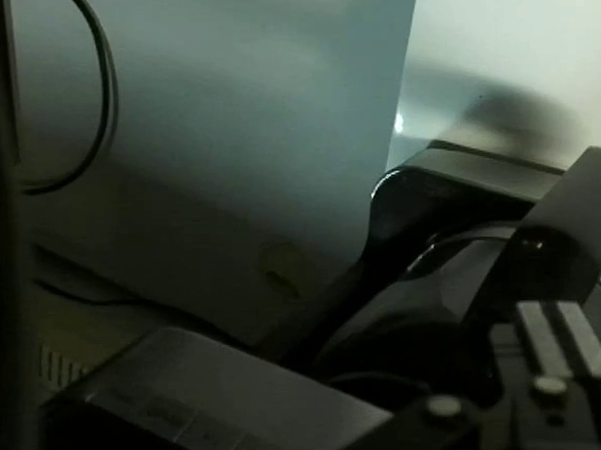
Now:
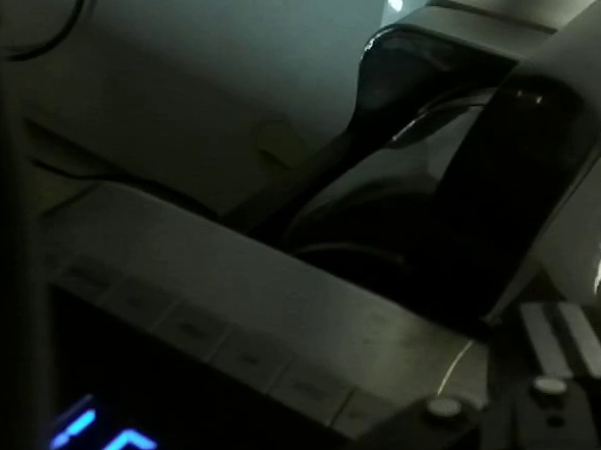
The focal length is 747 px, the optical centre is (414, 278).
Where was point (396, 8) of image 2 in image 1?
[401, 146]
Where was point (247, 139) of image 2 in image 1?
[255, 262]
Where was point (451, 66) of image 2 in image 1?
[454, 202]
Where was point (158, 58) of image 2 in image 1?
[171, 190]
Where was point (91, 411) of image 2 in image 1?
out of view
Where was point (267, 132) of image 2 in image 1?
[274, 255]
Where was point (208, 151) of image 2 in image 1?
[217, 274]
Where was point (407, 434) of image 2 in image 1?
on the gripper
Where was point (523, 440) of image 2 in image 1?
on the gripper
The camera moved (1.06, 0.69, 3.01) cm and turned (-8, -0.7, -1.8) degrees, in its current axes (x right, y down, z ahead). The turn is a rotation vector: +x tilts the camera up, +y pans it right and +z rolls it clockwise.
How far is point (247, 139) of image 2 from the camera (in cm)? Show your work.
In image 1: (255, 262)
Lens distortion: small
Corrected for the turn = (255, 262) rotated by (8, 0.7, 1.8) degrees = (265, 152)
Parallax in x = 265 - 247 = 18 px
Pixels from centre = 265 - 414 = -149 px
Depth = (focal length * move right - pixels from centre * move ahead) / parallax = (747 * 1.06 - (-149) * 3.01) / 18 = (791.82 - (-448.49)) / 18 = 1240.31 / 18 = 68.9 cm
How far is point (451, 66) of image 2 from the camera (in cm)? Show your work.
In image 1: (454, 202)
Lens distortion: small
Corrected for the turn = (454, 202) rotated by (8, 0.7, 1.8) degrees = (468, 96)
Parallax in y = 96 - 66 = 30 px
Pixels from centre = 96 - 278 = -182 px
Depth = (focal length * move down - pixels from centre * move ahead) / parallax = (747 * 0.69 - (-182) * 3.01) / 30 = (515.43 - (-547.82)) / 30 = 1063.25 / 30 = 35.4 cm
